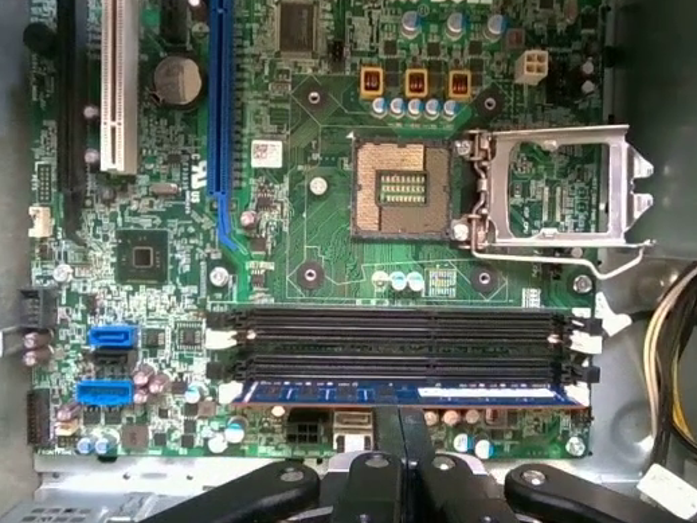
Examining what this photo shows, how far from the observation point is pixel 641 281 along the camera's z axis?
0.24m

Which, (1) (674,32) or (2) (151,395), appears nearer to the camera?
(1) (674,32)

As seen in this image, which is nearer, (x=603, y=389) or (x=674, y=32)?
(x=674, y=32)

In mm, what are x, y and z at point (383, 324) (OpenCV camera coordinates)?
(15, 27, 225)

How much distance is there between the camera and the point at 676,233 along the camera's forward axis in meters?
0.19

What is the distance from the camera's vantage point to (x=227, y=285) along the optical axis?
0.23 metres

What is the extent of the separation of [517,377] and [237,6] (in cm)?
19.8

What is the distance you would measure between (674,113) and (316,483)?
181 millimetres

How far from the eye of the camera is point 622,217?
20.5 cm

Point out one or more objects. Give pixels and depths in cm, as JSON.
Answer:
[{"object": "green motherboard", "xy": [318, 241], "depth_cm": 22.9}, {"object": "ram", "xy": [481, 390], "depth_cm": 21.7}, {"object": "open processor socket", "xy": [403, 187], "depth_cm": 22.7}]

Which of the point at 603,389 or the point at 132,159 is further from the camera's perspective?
the point at 603,389

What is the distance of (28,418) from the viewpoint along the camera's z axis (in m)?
0.23

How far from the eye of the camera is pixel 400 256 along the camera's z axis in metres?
0.23

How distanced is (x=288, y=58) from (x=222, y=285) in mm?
101

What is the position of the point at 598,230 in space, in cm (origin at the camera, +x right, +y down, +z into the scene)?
(10.8, -1.3, 22.7)

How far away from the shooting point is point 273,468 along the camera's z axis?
11.2 cm

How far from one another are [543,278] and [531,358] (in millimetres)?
35

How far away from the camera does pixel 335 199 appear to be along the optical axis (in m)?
0.23
